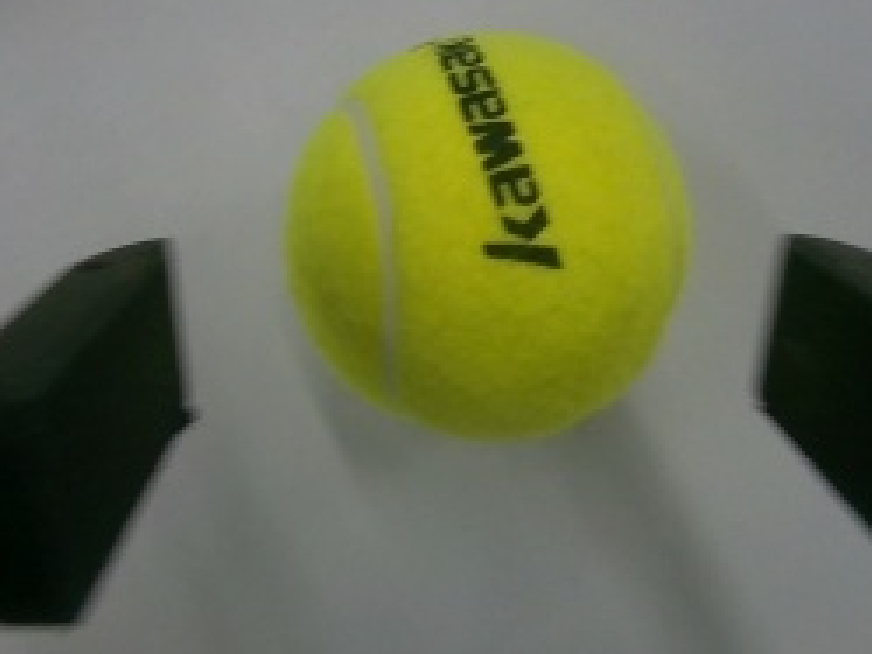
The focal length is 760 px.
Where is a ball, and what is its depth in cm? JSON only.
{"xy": [488, 229], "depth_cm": 10.2}
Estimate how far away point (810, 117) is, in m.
0.167
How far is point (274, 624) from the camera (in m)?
0.153
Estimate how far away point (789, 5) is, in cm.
17.3
